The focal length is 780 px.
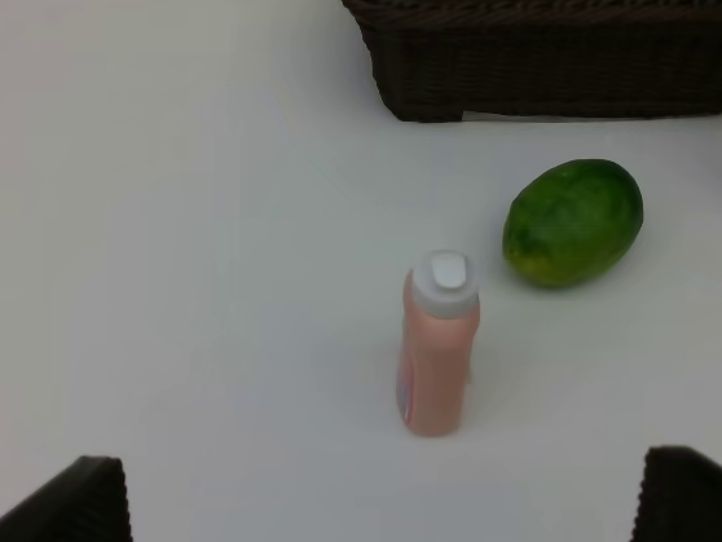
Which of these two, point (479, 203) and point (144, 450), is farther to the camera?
point (479, 203)

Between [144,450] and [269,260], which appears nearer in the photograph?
[144,450]

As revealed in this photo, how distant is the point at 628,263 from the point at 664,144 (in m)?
0.11

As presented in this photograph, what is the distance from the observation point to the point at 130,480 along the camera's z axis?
1.247 ft

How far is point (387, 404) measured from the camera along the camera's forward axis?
409 mm

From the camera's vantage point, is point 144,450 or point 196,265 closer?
point 144,450

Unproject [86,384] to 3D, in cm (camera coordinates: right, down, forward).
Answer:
(-14.4, 6.0, 41.4)

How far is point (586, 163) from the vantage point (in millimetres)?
430

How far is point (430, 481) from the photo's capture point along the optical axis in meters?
0.38

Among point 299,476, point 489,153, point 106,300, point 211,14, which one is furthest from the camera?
point 211,14

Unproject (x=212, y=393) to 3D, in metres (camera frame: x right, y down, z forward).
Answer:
(-0.078, 0.064, 0.411)

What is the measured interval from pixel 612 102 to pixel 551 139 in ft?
0.14

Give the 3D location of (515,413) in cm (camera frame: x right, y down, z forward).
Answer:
(7.9, 7.3, 40.6)

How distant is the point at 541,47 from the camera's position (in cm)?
47.9

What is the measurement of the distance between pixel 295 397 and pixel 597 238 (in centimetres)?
17.8

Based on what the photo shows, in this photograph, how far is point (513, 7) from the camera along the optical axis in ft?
1.47

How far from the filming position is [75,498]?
0.10 meters

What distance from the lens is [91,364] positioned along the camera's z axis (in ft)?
1.38

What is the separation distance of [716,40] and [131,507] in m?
0.42

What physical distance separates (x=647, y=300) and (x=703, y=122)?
0.549 ft

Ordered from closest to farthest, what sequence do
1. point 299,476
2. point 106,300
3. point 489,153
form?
point 299,476 < point 106,300 < point 489,153

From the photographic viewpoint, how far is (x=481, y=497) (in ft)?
1.24

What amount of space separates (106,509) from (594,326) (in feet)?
1.23
